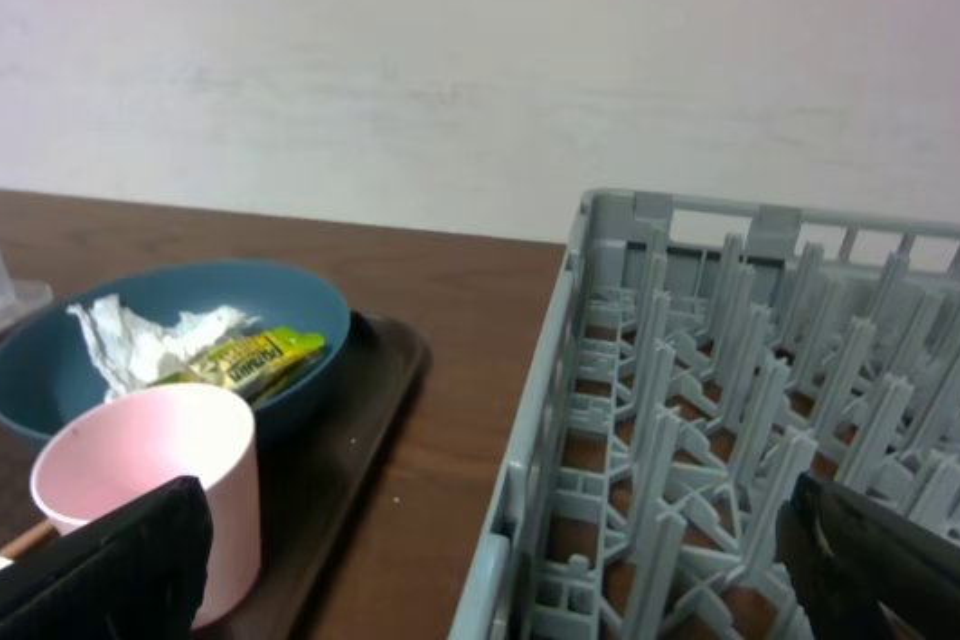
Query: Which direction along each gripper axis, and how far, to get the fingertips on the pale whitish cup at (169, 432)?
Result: 137 millimetres left, 80 millimetres down, 134 millimetres forward
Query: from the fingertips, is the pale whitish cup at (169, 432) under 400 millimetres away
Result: yes
